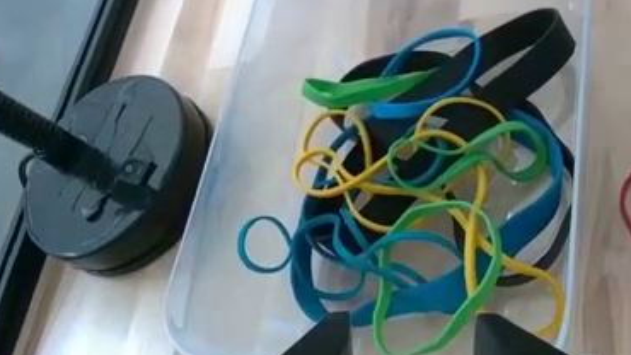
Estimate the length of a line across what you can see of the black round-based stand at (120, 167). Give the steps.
Actual size ≈ 12.1 cm
Edge pixels: (78, 267), (158, 80)
Size in the image = √((158 − 78)² + (267 − 80)²) = 203 px
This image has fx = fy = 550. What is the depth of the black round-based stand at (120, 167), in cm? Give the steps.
Distance from the camera = focal length × actual size / size in the image = 550 × 12.1 / 203 = 32.8 cm
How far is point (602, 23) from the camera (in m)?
0.258
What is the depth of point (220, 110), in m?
0.350
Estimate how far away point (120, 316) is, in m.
0.320
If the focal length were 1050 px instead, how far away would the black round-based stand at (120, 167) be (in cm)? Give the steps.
Distance from the camera = focal length × actual size / size in the image = 1050 × 12.1 / 203 = 62.6 cm
